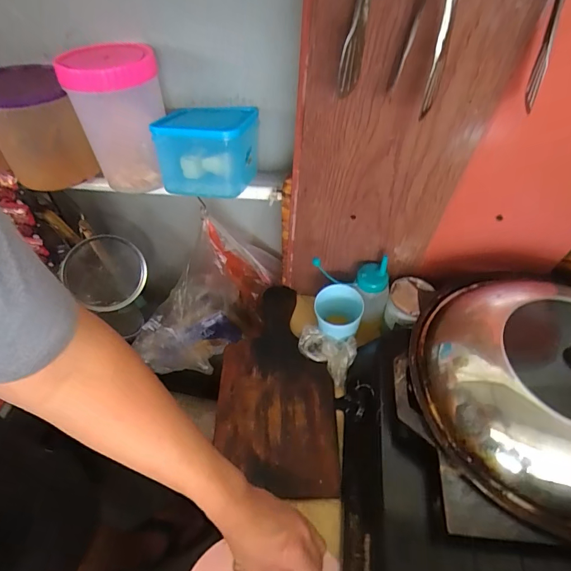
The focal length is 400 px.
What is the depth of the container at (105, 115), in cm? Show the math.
Edges: (102, 43), (128, 192)
Actual size: about 21.8 cm
Size in the image = sqrt((128 - 102)^2 + (192 - 43)^2) = 151 px
Distance = focal length * actual size / size in the image = 400 * 21.8 / 151 = 57.7 cm
